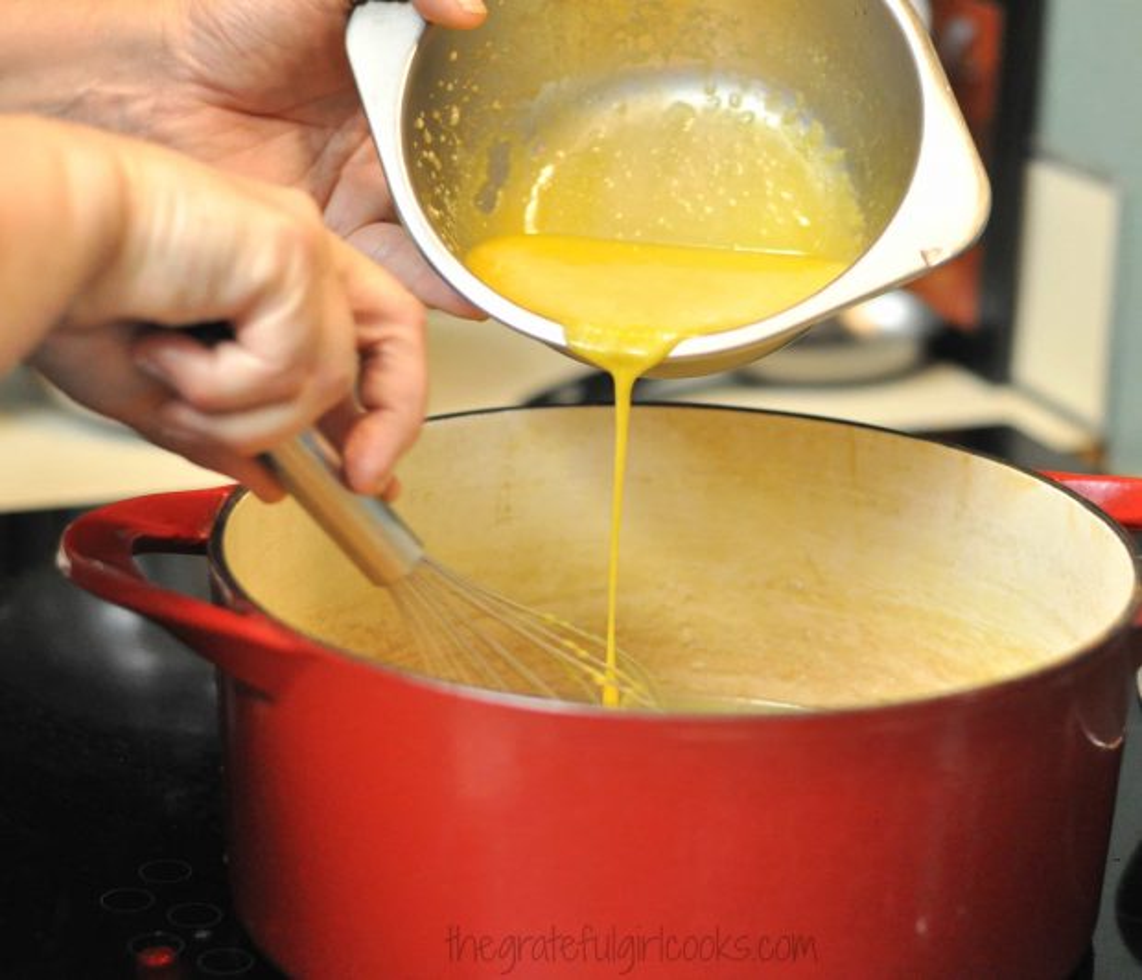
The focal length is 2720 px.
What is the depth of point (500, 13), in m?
0.896
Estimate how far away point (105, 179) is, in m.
0.670
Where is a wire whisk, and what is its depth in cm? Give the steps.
Pixel: (454, 601)
Endpoints: (266, 461), (652, 708)
Apparent size = sqrt((652 - 266)^2 + (708 - 461)^2) = 458 px
Physical size ≈ 14.8 cm
Depth = focal length * physical size / apparent size = 2720 * 14.8 / 458 = 87.9 cm
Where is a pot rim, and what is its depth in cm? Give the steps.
Pixel: (715, 719)
Endpoints: (229, 594), (1135, 608)
Apparent size = sqrt((1135 - 229)^2 + (608 - 594)^2) = 906 px
Physical size ≈ 23.3 cm
Depth = focal length * physical size / apparent size = 2720 * 23.3 / 906 = 70.0 cm
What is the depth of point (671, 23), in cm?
90.3
